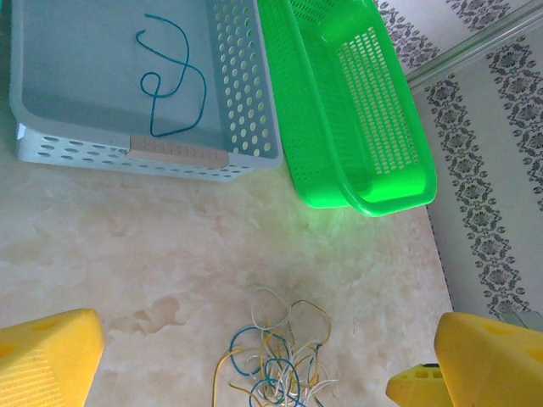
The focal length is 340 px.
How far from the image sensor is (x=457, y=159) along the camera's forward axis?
73.0 centimetres

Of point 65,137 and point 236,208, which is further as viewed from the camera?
point 236,208

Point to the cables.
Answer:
(273, 367)

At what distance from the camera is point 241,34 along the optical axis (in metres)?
0.366

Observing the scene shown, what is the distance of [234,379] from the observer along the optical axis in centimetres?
31.1

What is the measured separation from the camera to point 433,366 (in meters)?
0.281

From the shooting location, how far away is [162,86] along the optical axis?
347 millimetres

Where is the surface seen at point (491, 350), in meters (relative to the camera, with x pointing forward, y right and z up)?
(0.073, 0.050, -0.032)

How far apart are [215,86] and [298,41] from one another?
10.7cm

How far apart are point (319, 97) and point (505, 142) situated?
0.522 meters

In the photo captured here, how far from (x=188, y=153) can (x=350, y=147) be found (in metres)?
0.372

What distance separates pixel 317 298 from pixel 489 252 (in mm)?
470

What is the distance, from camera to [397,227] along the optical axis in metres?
0.592

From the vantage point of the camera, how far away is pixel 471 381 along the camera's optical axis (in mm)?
80

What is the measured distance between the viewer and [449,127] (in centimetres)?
74.9

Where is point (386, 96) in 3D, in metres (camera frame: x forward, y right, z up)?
(0.551, 0.200, 0.183)

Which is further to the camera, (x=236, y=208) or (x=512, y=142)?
(x=512, y=142)

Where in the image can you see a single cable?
(159, 96)

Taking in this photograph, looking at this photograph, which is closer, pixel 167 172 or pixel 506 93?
pixel 167 172
